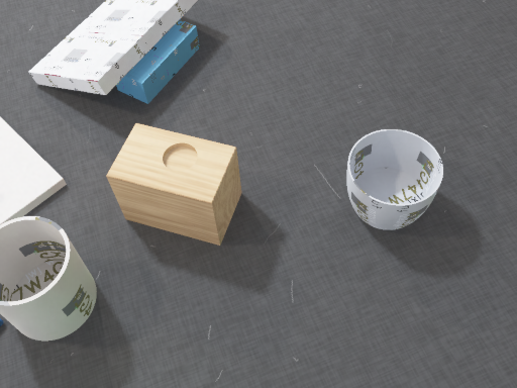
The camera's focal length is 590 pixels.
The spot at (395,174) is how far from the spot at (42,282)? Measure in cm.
28.3 cm
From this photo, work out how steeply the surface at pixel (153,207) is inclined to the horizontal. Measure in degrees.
90°
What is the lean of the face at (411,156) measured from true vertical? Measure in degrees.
7°
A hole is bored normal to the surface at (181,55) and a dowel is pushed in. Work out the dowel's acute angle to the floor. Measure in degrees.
0°
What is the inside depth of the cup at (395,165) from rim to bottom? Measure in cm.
4.1 cm
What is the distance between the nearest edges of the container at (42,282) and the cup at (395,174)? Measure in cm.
19.8 cm
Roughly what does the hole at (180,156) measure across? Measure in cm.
2.5 cm
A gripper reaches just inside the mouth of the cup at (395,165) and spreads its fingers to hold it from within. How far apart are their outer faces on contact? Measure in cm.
6.6 cm
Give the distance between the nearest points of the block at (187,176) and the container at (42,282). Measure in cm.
4.9 cm
